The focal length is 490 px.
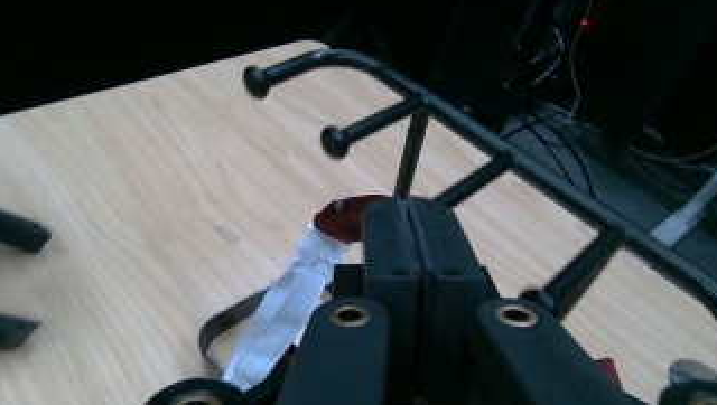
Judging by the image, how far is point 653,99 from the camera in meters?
1.386

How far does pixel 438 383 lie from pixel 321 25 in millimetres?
1470

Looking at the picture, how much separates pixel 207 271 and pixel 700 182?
189.6 centimetres

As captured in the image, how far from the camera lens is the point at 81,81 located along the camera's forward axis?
98.5cm

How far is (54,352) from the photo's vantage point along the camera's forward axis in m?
0.294

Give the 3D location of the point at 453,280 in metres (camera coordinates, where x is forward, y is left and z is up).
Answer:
(0.080, -0.016, -0.013)

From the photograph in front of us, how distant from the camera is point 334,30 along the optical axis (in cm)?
149.0

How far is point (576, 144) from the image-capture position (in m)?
1.828

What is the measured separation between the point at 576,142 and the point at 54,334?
186.8 centimetres

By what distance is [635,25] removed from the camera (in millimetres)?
1544

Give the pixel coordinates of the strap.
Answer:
(283,300)

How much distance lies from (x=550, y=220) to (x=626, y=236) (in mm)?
309

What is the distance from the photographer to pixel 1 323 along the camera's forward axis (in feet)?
0.885

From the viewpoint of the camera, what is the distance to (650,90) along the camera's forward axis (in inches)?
55.17

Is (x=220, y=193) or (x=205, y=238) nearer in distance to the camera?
(x=205, y=238)

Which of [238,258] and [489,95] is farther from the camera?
[489,95]

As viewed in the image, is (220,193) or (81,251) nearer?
(81,251)

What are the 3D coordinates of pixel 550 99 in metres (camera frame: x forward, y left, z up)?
(1.921, -0.754, 0.405)
